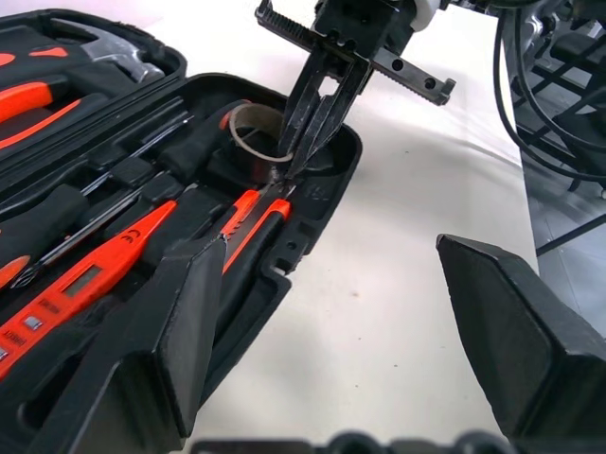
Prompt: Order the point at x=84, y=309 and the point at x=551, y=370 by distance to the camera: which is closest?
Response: point at x=551, y=370

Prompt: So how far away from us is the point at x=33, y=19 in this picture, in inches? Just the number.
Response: 10.7

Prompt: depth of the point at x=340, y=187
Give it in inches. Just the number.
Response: 8.6

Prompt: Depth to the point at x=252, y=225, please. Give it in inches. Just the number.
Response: 7.7

